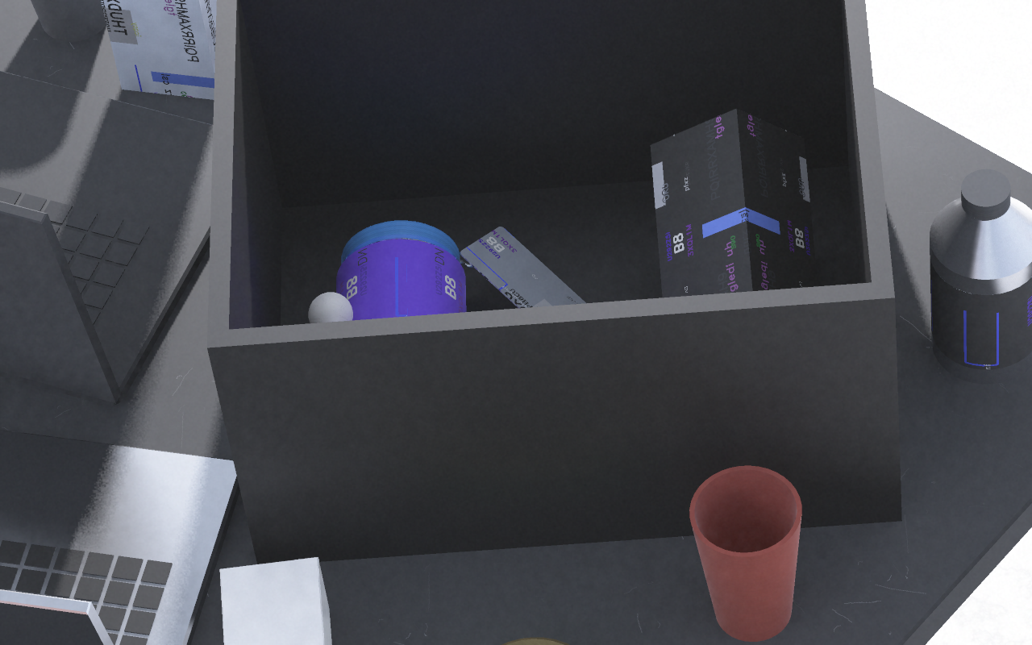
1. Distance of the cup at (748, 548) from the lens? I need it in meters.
The cup at (748, 548) is at a depth of 2.63 m.
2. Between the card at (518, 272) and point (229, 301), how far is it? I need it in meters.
The estimated distance from the card at (518, 272) to point (229, 301) is 0.29 m.
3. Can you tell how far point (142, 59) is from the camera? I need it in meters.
Along the camera's viewing axis, point (142, 59) is 2.92 m out.
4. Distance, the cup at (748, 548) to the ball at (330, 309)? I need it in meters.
The cup at (748, 548) and the ball at (330, 309) are 0.30 m apart.
